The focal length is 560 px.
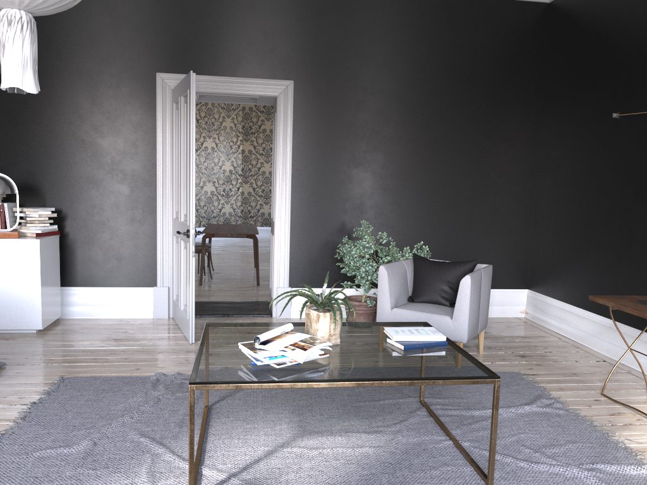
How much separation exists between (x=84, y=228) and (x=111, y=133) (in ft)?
3.33

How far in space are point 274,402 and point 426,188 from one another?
133 inches

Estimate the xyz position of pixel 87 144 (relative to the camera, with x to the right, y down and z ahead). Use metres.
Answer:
(-2.39, -1.11, 5.67)

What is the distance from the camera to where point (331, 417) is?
351cm

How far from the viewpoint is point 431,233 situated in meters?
6.29

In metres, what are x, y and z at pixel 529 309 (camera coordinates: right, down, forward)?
(2.36, 0.64, 6.44)

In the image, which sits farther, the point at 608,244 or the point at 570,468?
the point at 608,244

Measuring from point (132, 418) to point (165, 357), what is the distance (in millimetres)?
1253

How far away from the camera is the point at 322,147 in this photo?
600 centimetres

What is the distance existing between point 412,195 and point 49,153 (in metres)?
3.80

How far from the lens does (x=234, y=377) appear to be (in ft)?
8.33

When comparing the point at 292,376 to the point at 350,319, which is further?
the point at 350,319

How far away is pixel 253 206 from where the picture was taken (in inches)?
588

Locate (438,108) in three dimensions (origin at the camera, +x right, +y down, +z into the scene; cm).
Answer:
(125, -158, 612)

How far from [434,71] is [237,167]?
9.28 m

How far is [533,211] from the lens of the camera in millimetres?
6425

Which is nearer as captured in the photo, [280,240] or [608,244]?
[608,244]

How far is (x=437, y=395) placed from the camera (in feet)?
12.9

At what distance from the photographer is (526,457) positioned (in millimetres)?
3049

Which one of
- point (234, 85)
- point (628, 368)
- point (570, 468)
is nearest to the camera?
point (570, 468)

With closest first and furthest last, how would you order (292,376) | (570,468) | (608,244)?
(292,376), (570,468), (608,244)

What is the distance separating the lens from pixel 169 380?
4.02 m

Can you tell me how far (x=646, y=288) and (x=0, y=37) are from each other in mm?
4832
